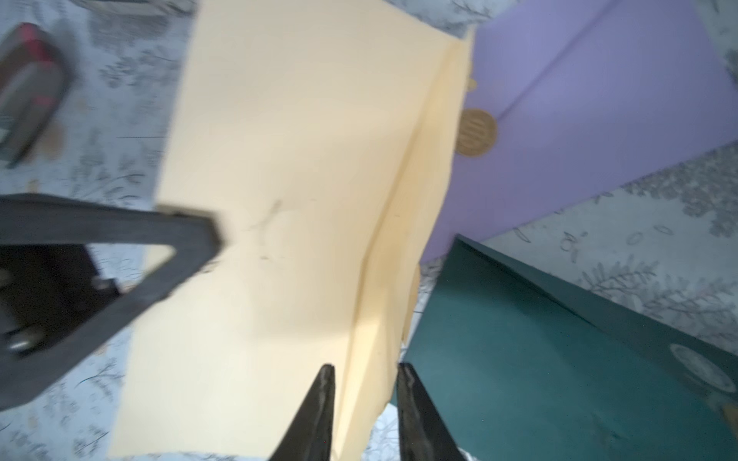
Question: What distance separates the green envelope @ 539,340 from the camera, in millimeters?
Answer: Roughly 142 millimeters

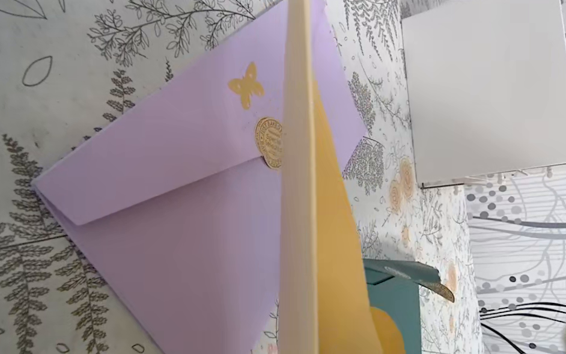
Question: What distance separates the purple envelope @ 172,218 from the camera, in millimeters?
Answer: Roughly 160 millimeters

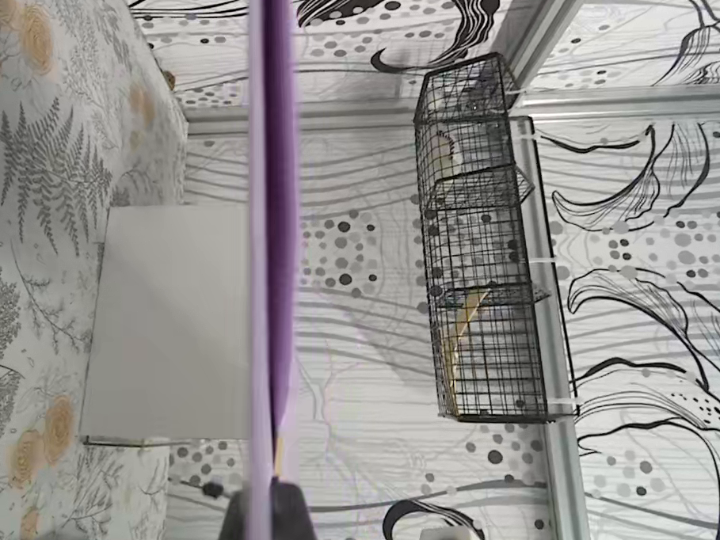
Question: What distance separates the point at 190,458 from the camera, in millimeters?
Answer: Roughly 674 millimeters

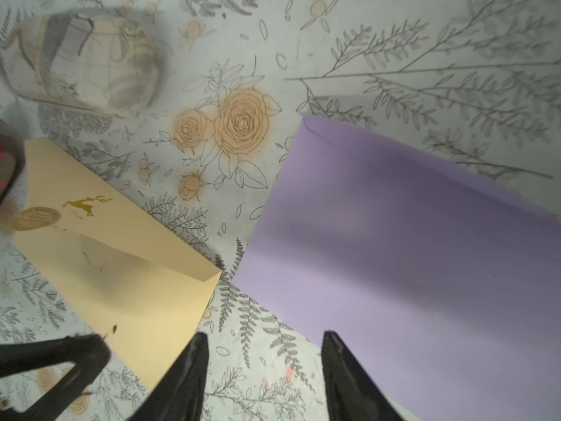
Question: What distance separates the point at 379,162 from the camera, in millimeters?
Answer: Roughly 133 millimeters

